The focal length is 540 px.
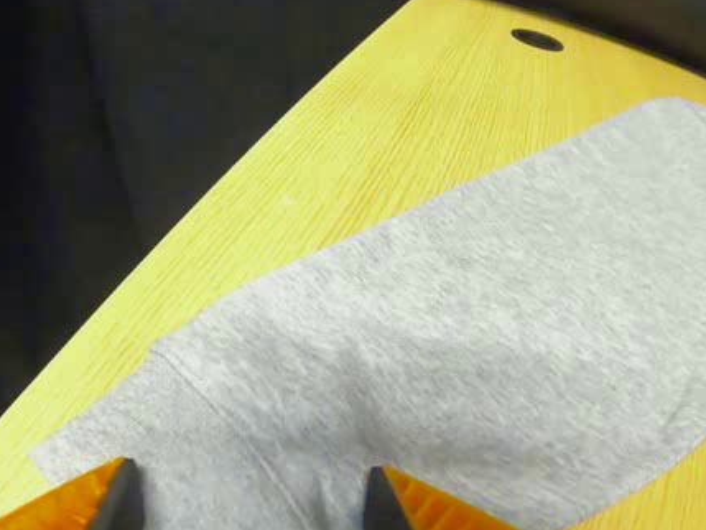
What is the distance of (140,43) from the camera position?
0.506 meters

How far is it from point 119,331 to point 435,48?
0.358 m

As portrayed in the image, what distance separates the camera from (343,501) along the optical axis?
14.3cm

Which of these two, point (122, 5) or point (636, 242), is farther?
point (122, 5)

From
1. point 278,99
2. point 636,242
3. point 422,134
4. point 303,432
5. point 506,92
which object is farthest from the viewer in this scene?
point 278,99

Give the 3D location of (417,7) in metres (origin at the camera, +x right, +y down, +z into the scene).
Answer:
(0.076, -0.296, 0.479)

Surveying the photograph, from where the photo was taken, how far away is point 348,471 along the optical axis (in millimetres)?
151

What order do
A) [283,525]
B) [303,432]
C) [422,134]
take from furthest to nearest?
1. [422,134]
2. [303,432]
3. [283,525]

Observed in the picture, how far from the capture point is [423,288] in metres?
0.207

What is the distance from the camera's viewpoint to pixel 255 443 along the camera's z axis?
0.150m

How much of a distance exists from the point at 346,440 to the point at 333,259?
0.278 feet

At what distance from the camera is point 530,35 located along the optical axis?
0.459 metres

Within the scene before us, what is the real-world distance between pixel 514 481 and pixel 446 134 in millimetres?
229

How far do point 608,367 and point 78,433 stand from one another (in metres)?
0.196

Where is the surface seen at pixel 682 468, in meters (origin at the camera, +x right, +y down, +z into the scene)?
(0.134, 0.088, 0.164)

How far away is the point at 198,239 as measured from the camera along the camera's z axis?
224mm

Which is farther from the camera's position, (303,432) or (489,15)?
(489,15)

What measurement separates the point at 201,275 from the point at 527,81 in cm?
31.2

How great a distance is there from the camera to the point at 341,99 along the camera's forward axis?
32.7 centimetres

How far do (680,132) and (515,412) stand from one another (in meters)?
0.309

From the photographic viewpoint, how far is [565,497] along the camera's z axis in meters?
0.153

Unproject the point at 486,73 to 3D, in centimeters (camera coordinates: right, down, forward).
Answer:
(10.9, -16.7, 37.9)

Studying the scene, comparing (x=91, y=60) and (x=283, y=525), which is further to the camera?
(x=91, y=60)
